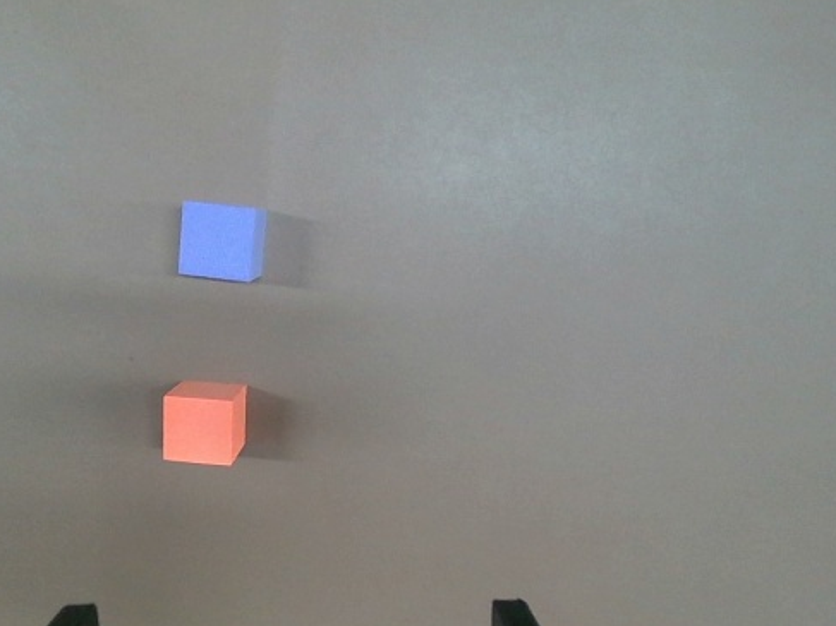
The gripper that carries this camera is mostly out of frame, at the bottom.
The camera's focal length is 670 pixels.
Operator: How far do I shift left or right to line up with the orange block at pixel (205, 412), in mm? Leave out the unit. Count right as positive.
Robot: -104
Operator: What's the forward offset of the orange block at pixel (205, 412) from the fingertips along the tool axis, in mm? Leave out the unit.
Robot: 422
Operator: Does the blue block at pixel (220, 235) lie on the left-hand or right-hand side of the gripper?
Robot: left
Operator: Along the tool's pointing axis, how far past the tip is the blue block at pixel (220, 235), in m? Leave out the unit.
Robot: 0.401
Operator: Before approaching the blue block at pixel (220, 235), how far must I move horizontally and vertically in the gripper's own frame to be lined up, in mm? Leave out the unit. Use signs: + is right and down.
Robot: (-84, -126)
